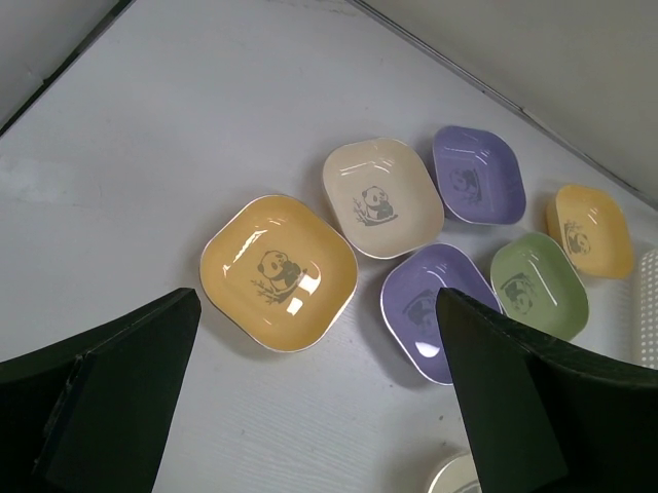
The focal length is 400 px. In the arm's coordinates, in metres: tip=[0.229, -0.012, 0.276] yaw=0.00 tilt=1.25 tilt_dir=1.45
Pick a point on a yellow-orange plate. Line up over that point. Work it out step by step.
Yellow-orange plate: at (280, 272)
Where the gripper would land: (234, 356)
Gap right in the picture ≈ 0.040 m
Gap up in the picture ≈ 0.085 m
Picture right, in the arm's axes = (cos(yaw), sin(yaw)) = (cos(0.00), sin(0.00)) = (1.000, 0.000)
Picture up, in the arm's axes = (-sin(yaw), cos(yaw)) = (0.000, 1.000)
Move = gap right * picture right + gap up * picture up = 0.040 * (1.000, 0.000) + 0.085 * (0.000, 1.000) = (0.040, 0.085) m
Target = tip + move = (0.229, -0.012) + (0.040, 0.085) = (0.269, 0.073) m
Distance to move = sqrt(0.040^2 + 0.085^2) = 0.094 m
Lined up before moving (within 0.02 m)? 0.094 >= 0.02, so no
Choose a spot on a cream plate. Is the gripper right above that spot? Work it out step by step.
Cream plate: at (382, 194)
Where the gripper would land: (234, 356)
Gap right in the picture ≈ 0.165 m
Gap up in the picture ≈ 0.198 m
Picture right, in the arm's axes = (cos(yaw), sin(yaw)) = (cos(0.00), sin(0.00)) = (1.000, 0.000)
Picture up, in the arm's axes = (-sin(yaw), cos(yaw)) = (0.000, 1.000)
Move = gap right * picture right + gap up * picture up = 0.165 * (1.000, 0.000) + 0.198 * (0.000, 1.000) = (0.165, 0.198) m
Target = tip + move = (0.229, -0.012) + (0.165, 0.198) = (0.394, 0.186) m
Distance to move = sqrt(0.165^2 + 0.198^2) = 0.258 m
Lined up (within 0.02 m)? 0.258 >= 0.02, so no
